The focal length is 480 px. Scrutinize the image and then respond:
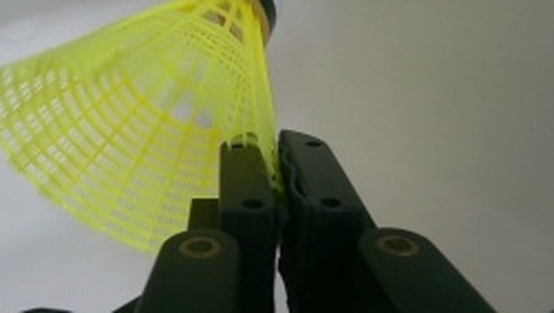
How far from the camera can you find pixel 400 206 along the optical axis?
200 millimetres

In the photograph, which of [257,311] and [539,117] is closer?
[257,311]

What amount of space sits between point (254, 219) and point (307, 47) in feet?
0.402

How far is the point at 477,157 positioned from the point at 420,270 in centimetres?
15.5

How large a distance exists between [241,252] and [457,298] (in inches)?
1.40

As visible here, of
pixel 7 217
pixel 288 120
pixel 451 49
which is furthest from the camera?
pixel 451 49

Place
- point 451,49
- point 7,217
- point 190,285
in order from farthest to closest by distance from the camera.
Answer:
point 451,49
point 7,217
point 190,285

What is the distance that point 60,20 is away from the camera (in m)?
0.165

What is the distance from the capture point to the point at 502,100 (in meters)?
0.218

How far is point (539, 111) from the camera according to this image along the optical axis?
0.733 ft

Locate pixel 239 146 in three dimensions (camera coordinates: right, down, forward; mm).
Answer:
(-9, -2, 114)

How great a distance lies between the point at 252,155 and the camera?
0.108m

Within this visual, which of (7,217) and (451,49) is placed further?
(451,49)

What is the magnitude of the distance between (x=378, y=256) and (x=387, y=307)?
1.1cm

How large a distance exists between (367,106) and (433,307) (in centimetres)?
14.2

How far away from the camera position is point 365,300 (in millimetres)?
74

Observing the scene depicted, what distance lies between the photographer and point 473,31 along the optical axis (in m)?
0.216

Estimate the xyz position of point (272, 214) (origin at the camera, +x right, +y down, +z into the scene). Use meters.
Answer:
(-0.001, 0.011, 0.086)

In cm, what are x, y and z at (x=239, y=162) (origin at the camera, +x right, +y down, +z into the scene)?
(-0.8, 0.1, 10.3)

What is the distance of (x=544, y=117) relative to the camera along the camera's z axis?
0.224 metres

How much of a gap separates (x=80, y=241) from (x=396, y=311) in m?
0.130

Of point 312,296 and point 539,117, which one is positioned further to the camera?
point 539,117

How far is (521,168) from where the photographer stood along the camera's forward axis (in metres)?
0.219
